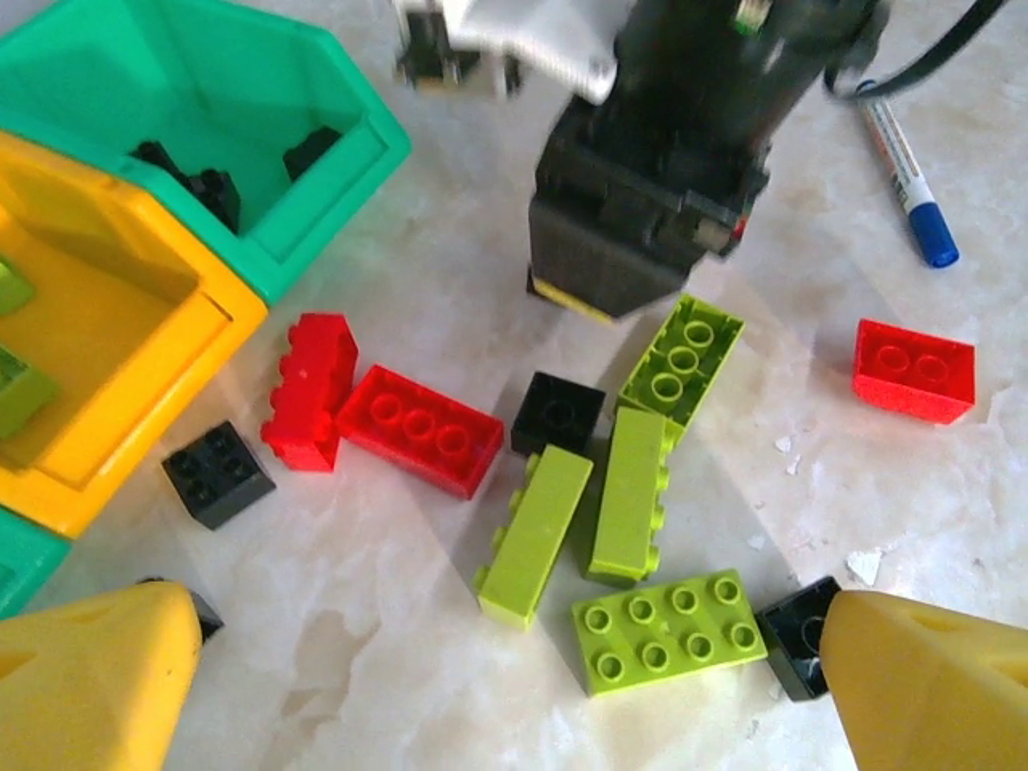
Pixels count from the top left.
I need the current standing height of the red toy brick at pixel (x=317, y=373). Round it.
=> In this pose, the height of the red toy brick at pixel (x=317, y=373) is 0.03 meters.
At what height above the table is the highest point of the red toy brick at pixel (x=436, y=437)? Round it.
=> Measured up from the table, the highest point of the red toy brick at pixel (x=436, y=437) is at 0.02 meters.
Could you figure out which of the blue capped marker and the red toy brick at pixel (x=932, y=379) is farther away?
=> For the blue capped marker versus the red toy brick at pixel (x=932, y=379), the deeper object is the blue capped marker.
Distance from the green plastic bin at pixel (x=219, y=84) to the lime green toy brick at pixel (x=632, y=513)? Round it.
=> The lime green toy brick at pixel (x=632, y=513) and the green plastic bin at pixel (x=219, y=84) sit about 0.33 meters from each other.
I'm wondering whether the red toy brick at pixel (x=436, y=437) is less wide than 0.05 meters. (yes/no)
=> yes
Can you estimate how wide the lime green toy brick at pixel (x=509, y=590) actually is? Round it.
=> The breadth of the lime green toy brick at pixel (x=509, y=590) is about 0.02 meters.
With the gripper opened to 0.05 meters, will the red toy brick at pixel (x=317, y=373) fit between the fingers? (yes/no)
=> yes
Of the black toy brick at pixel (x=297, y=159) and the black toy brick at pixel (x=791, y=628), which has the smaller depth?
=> Looking at the black toy brick at pixel (x=297, y=159) and the black toy brick at pixel (x=791, y=628), what sits nearer the lens is the black toy brick at pixel (x=791, y=628).
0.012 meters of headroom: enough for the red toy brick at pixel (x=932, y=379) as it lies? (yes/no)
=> no
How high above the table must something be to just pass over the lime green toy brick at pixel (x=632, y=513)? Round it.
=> The top of the lime green toy brick at pixel (x=632, y=513) is 0.03 meters above the table.
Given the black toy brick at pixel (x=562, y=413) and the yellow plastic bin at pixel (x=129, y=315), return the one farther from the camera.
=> Seen from the camera, of the black toy brick at pixel (x=562, y=413) and the yellow plastic bin at pixel (x=129, y=315) the further one is the yellow plastic bin.
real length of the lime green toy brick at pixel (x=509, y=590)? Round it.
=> From one end to the other, the lime green toy brick at pixel (x=509, y=590) is roughly 0.07 meters.
